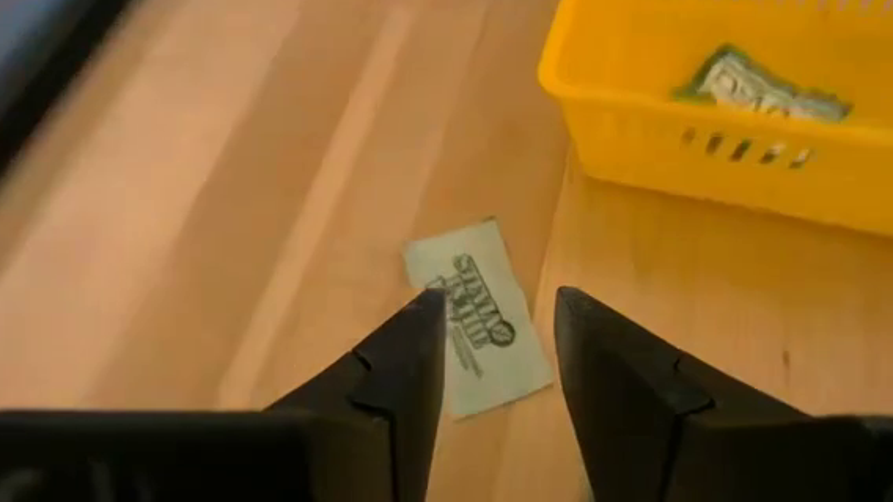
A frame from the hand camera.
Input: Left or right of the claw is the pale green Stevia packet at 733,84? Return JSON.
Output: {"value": "right"}
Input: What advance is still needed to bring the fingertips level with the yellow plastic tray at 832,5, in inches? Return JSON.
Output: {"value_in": 4.0}
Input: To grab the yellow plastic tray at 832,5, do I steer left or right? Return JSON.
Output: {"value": "right"}
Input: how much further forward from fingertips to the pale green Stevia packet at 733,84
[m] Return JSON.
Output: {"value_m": 0.081}
